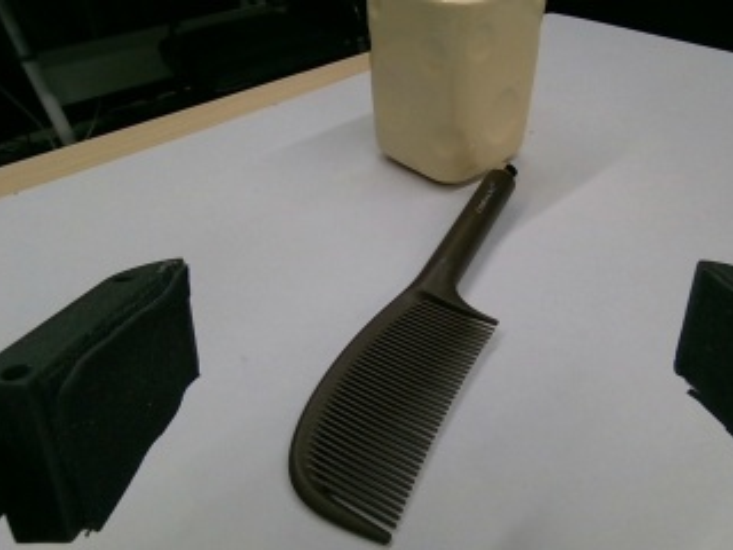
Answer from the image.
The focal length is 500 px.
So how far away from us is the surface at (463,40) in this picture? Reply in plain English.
In this image, the depth of the surface at (463,40) is roughly 25 centimeters.
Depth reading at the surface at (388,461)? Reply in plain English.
The range from the camera to the surface at (388,461) is 17 centimeters.
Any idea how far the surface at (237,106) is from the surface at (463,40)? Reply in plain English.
The vector from the surface at (237,106) to the surface at (463,40) has a length of 29 centimeters.
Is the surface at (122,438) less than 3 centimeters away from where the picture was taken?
No
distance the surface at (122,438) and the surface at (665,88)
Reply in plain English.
A string stretched from the surface at (122,438) to the surface at (665,88) would measure 50 centimeters.
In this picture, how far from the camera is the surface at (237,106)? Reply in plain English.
The depth of the surface at (237,106) is 48 centimeters.
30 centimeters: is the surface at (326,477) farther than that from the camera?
No
